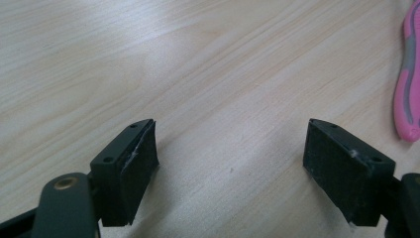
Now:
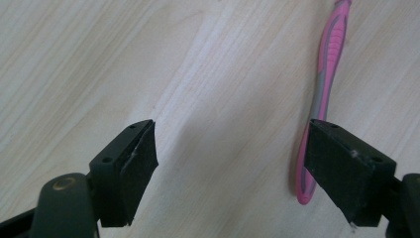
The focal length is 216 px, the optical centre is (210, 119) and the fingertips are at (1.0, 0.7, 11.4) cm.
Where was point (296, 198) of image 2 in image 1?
[397, 139]
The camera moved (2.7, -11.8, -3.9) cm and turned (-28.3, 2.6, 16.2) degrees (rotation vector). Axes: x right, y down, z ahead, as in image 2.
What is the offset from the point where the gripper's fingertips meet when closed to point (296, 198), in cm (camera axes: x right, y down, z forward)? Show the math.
Match in image 1: (397, 139)
Lens distortion: small
With the camera's turn undone = (397, 139) rotated by (28.3, -2.6, -16.2) degrees = (388, -30)
Parallax in y = -30 - 198 = -228 px
Pixels from centre = -30 - 119 = -149 px
Depth = (focal length · move down - pixels from centre · move ahead) / parallax = (216 · (-11.8) - (-149) · (-3.9)) / (-228) = (-2548.8 - 581.1) / (-228) = -3129.9 / (-228) = 13.7 cm
Right of the camera = (x - centre x) · depth / focal length = (296 - 210) · 13.7 / 216 = 5.5 cm
Down from the camera = (y - centre y) · depth / focal length = (198 - 119) · 13.7 / 216 = 5.0 cm
Offset = (right, down, depth) - fingertips = (5.5, 5.0, 13.7) - (1.0, 0.7, 11.4) = (4.5, 4.3, 2.3) cm
Between the fingers? no
